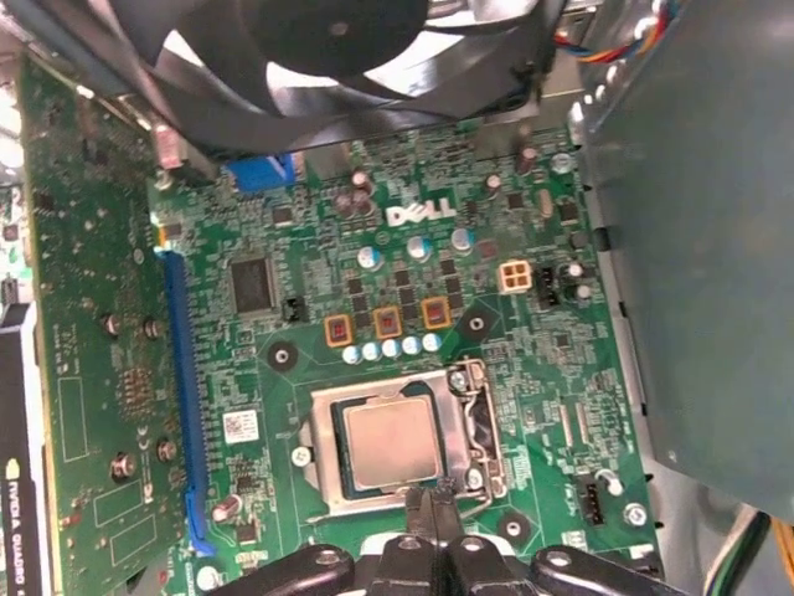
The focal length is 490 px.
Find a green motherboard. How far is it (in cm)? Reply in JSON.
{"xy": [401, 322], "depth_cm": 18.6}
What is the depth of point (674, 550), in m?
0.181
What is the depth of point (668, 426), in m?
0.172
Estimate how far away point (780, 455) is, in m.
0.116
